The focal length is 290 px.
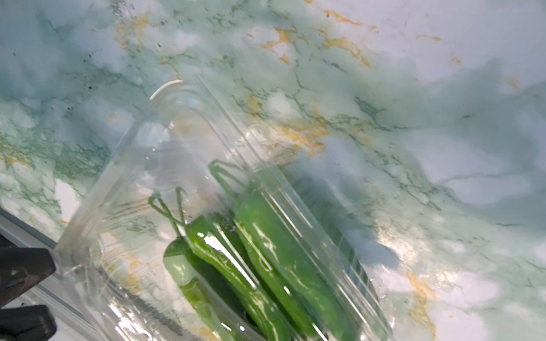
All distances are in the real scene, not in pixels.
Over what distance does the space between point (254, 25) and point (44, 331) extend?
0.16m

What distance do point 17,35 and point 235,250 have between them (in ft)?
0.70

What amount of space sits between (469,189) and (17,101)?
30.9 centimetres

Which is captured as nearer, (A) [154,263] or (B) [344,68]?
(B) [344,68]

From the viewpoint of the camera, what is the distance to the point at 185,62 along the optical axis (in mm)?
175

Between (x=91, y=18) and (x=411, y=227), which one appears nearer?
(x=411, y=227)

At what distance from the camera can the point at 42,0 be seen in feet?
0.69

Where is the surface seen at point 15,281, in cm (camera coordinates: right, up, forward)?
(-14.2, -5.9, 17.4)

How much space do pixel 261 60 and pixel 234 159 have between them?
52 mm

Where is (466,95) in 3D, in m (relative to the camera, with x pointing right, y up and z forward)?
(0.084, 0.030, 0.122)

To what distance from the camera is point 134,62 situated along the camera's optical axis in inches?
7.44

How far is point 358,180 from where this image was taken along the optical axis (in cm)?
14.7

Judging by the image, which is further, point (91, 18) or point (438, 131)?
point (91, 18)

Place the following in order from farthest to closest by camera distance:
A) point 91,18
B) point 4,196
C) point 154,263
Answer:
1. point 4,196
2. point 154,263
3. point 91,18

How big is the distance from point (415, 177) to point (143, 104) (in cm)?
16.3

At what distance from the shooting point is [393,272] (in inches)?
5.81

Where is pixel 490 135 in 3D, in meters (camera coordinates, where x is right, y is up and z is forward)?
(0.095, 0.014, 0.120)

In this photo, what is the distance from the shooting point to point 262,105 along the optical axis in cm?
16.1

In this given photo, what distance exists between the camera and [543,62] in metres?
0.11

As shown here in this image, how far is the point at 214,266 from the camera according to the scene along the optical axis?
15.1cm

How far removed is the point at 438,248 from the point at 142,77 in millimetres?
190

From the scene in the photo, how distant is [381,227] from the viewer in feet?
0.48

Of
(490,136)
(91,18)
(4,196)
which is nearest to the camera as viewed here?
(490,136)
